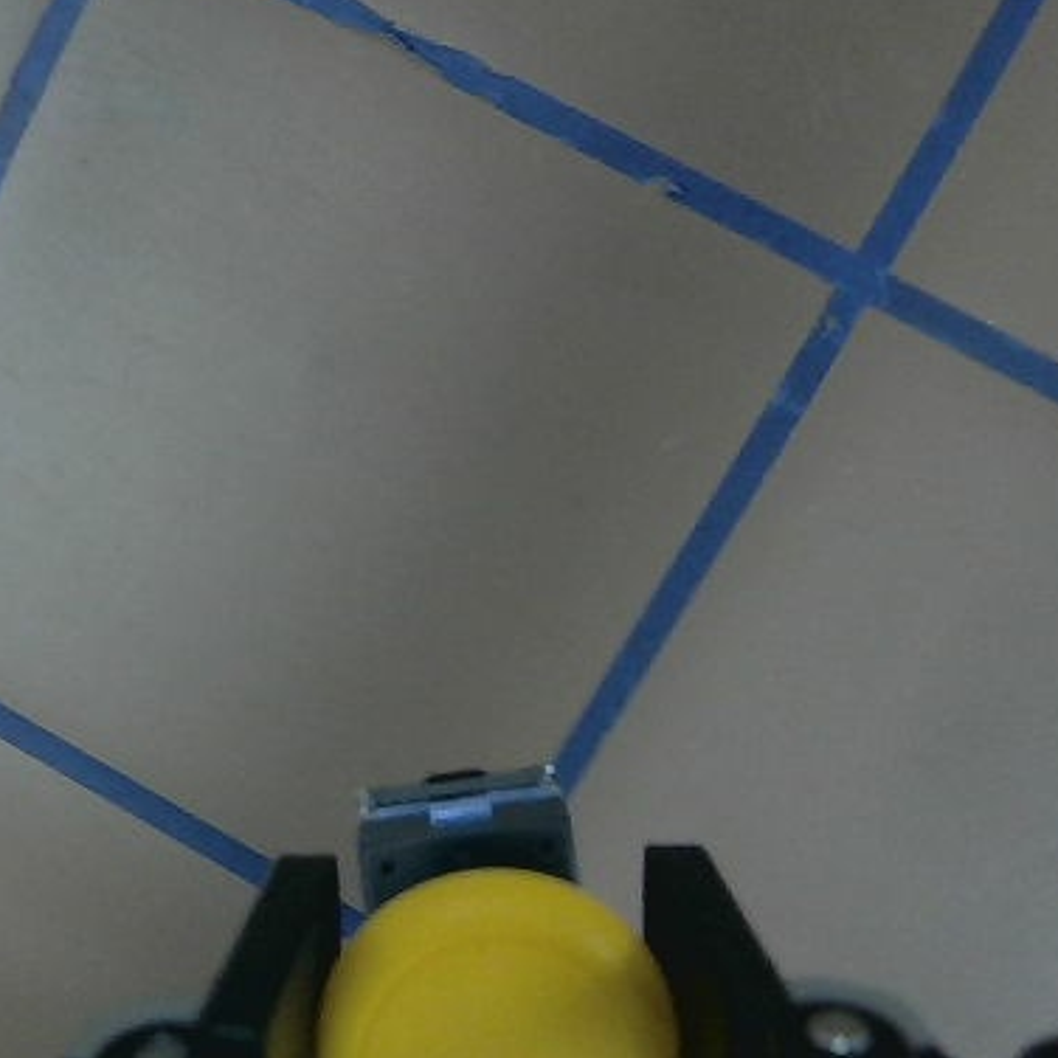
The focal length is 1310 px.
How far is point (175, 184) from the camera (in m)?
0.387
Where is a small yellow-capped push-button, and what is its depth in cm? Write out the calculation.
Position in the image: (496, 1003)
Endpoints: (324, 1000), (668, 1000)
Size in the image = 668 − 324 = 344 px
Actual size ≈ 3.7 cm
Distance from the camera = focal length × actual size ÷ size in the image = 1310 × 3.7 ÷ 344 = 14.1 cm
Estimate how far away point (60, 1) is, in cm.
38.4
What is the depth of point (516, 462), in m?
0.383
